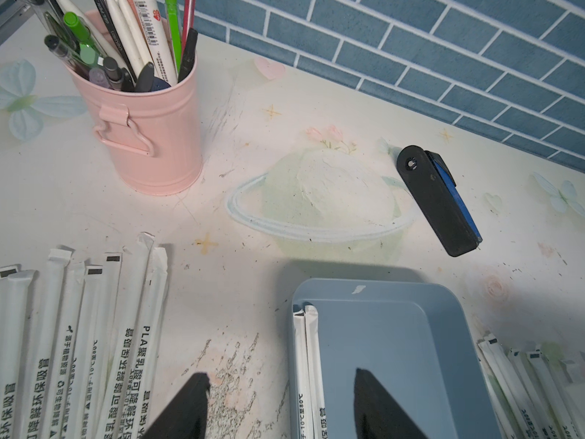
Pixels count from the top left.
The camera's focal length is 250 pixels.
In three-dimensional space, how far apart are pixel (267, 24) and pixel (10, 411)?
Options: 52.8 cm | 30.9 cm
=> 52.8 cm
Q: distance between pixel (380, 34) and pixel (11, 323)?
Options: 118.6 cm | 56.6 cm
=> 56.6 cm
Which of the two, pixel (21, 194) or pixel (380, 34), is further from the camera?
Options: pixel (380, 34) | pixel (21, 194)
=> pixel (380, 34)
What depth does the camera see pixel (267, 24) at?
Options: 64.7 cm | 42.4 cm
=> 42.4 cm
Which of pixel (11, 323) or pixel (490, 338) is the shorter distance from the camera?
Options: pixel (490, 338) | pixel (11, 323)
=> pixel (11, 323)
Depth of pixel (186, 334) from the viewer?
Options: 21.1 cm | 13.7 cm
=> 21.1 cm
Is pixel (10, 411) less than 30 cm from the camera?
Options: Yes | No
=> Yes
